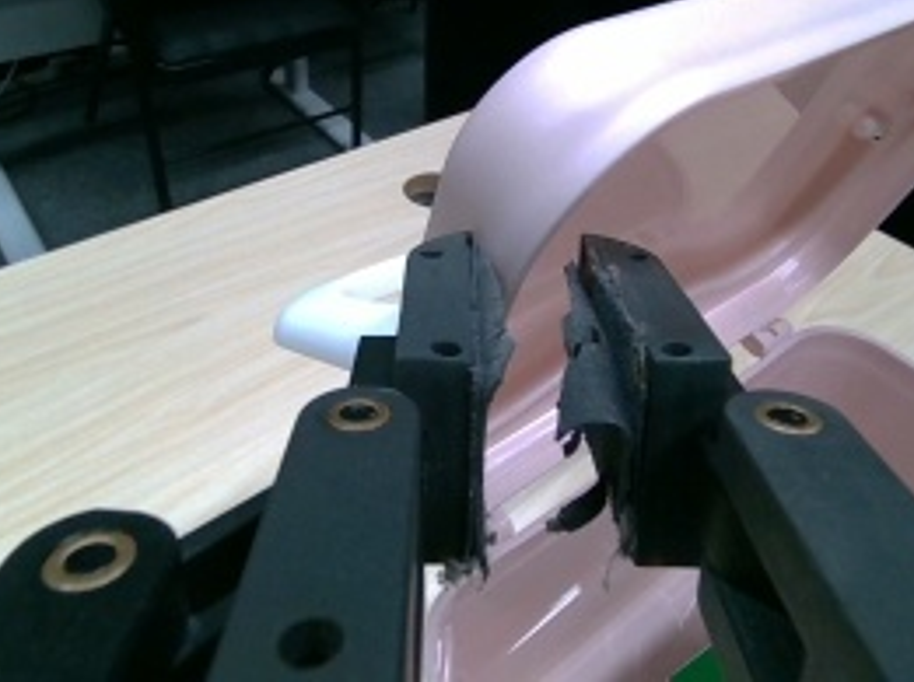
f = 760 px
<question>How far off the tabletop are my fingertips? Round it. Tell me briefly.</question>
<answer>To bring its tips level with the tabletop, the hand must descend 0.25 metres.</answer>
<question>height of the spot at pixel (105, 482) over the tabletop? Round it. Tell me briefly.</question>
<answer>The spot at pixel (105, 482) is 0.00 metres above the tabletop.</answer>
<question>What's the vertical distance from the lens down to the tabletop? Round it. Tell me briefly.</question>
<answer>The lens's height over the tabletop is 0.33 metres.</answer>
